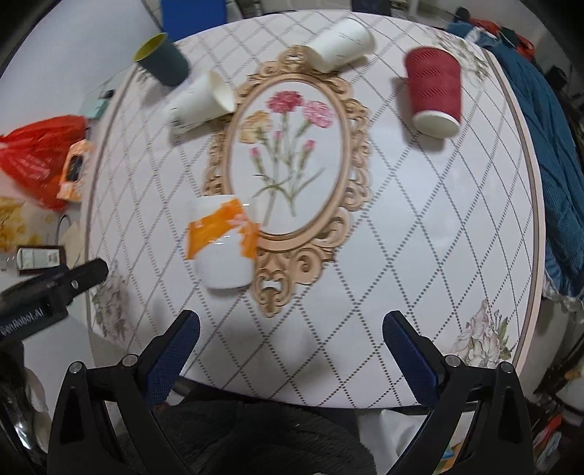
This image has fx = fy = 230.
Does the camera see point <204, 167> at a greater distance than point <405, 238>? Yes.
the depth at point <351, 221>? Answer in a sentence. The camera is separated from point <351, 221> by 0.248 metres.
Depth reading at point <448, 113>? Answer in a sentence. In this image, the depth of point <448, 113> is roughly 0.171 metres.
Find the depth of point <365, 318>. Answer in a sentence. The estimated depth of point <365, 318> from the camera is 0.242 metres.
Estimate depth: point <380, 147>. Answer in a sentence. The distance between the lens and point <380, 147> is 0.243 metres.
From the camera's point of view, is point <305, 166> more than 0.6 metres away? No.
